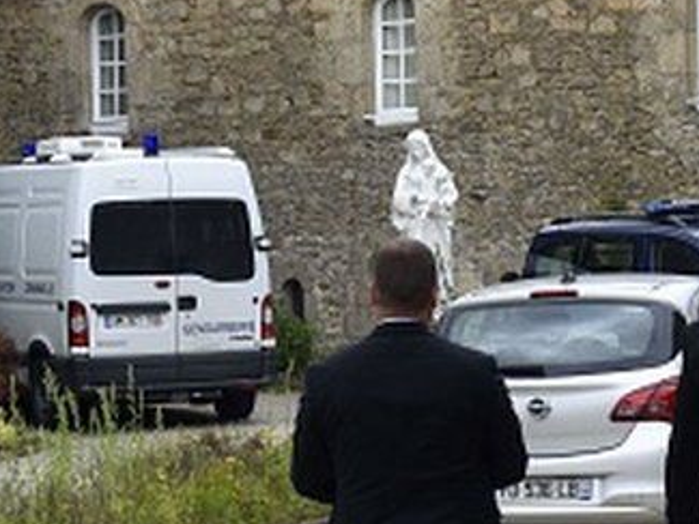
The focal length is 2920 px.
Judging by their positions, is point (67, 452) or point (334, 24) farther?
point (334, 24)

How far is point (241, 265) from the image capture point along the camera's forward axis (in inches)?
1005

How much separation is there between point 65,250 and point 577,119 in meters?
7.65

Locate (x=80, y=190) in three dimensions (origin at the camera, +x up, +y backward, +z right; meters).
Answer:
(0.61, -24.87, -2.28)

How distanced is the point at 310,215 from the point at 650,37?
4.46 metres

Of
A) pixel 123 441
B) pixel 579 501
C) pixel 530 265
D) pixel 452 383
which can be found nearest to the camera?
pixel 452 383

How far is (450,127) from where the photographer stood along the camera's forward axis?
3133 centimetres

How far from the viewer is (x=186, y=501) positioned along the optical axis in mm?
15669

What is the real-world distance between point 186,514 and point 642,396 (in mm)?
2762

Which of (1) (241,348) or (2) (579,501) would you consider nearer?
(2) (579,501)

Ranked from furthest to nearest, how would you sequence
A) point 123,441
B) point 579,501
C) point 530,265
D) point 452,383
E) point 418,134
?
point 418,134
point 530,265
point 123,441
point 579,501
point 452,383

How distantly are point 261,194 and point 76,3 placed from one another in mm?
3012

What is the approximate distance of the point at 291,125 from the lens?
32.3 m

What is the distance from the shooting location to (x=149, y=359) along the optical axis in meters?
25.1

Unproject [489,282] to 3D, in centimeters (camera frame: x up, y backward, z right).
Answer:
(-22, -3091, 148)

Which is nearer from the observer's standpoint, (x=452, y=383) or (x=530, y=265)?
(x=452, y=383)

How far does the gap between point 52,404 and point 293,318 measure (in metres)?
6.48

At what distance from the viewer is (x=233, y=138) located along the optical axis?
107ft

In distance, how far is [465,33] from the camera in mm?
31124

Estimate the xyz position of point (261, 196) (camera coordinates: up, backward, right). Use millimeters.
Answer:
(729, -32633, -981)

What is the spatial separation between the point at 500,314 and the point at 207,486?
82.3 inches

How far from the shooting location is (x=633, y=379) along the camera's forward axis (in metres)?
14.3

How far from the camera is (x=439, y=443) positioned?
736 centimetres
